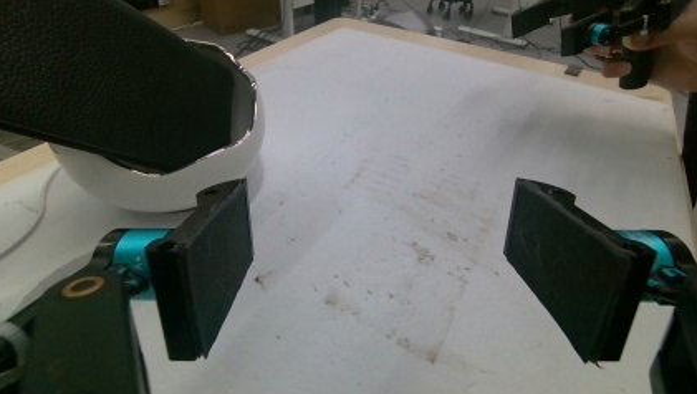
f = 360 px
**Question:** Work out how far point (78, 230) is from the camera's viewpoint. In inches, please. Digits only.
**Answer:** 9.8

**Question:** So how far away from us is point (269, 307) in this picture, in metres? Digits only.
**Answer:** 0.225

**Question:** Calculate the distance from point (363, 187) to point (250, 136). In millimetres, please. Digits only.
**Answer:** 113

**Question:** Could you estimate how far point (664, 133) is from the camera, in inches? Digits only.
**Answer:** 16.1

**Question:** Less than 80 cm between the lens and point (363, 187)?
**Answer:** yes

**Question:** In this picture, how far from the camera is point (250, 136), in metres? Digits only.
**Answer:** 0.242

